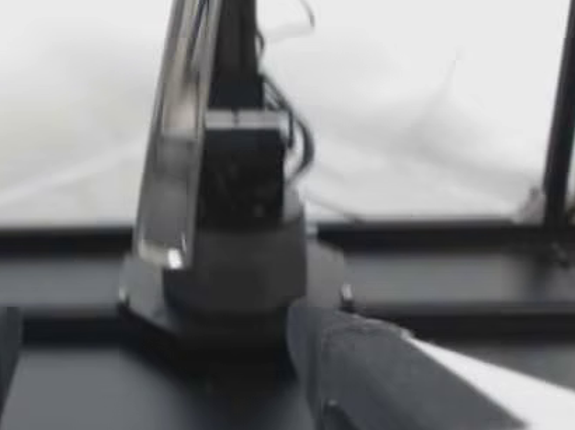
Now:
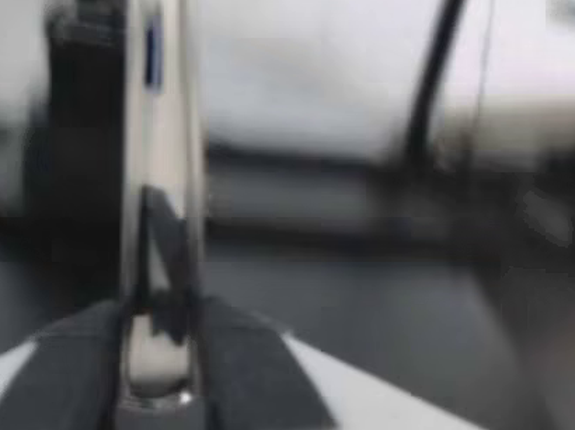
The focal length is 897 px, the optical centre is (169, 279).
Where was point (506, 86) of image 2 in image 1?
out of view
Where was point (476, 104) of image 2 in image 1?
out of view
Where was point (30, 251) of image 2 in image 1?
[181, 376]
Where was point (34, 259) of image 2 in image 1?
[186, 384]
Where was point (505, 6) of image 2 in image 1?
out of view
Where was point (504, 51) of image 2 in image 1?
out of view
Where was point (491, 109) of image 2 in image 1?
out of view
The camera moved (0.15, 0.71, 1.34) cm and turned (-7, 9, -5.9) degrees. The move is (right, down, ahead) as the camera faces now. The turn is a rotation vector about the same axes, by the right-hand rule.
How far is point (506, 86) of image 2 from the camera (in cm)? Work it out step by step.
Same point in image 1: out of view, so can't triangulate
Depth by eye ≈ 107.1 cm
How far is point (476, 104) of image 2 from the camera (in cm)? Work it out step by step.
Same point in image 1: out of view, so can't triangulate
Depth by eye ≈ 100.1 cm
